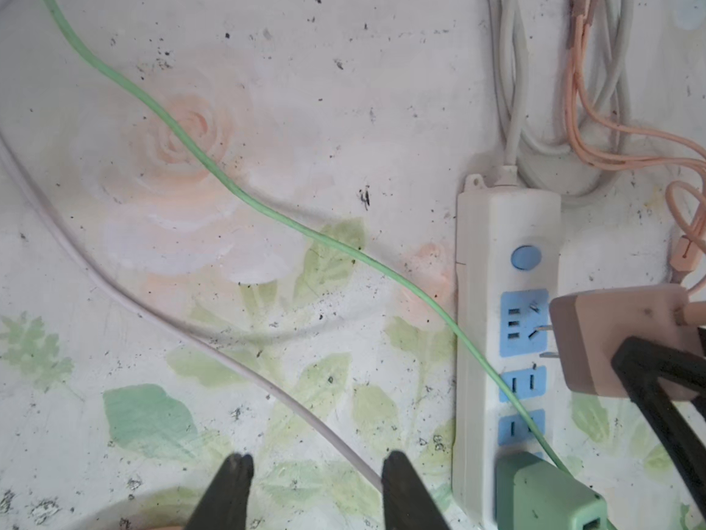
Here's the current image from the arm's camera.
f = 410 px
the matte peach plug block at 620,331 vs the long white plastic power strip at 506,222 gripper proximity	The matte peach plug block.
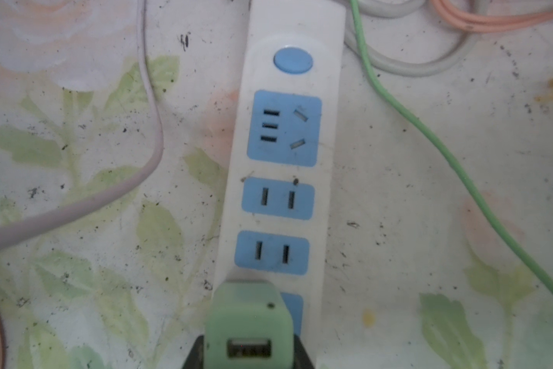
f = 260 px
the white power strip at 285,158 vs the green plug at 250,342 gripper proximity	The green plug.
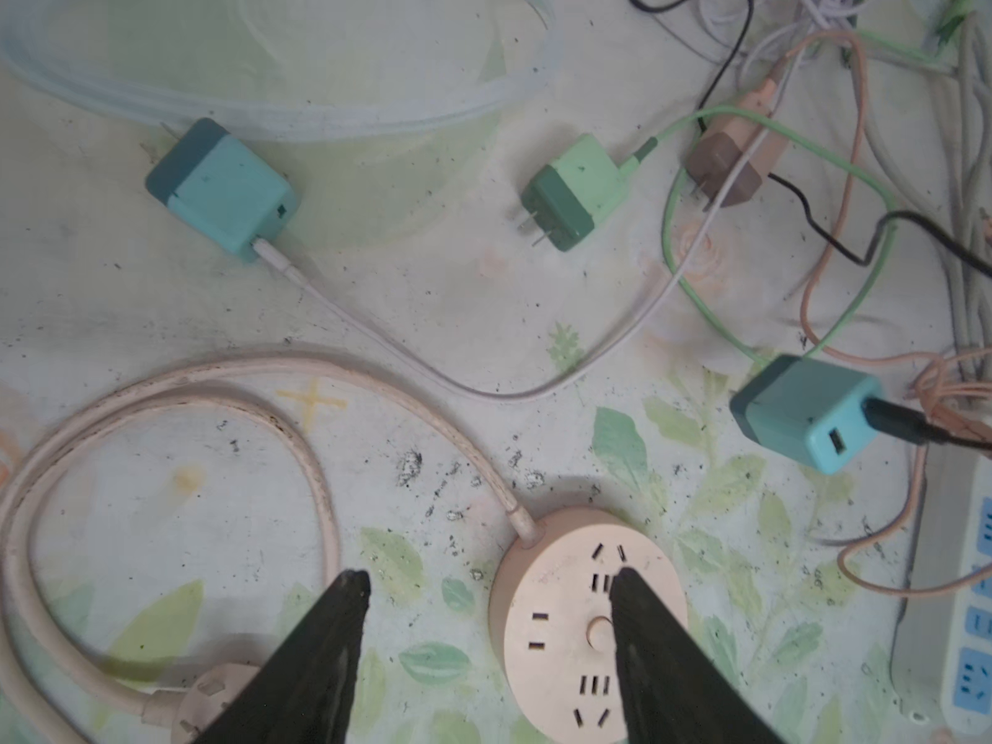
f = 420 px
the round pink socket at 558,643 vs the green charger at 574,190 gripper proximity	The round pink socket.
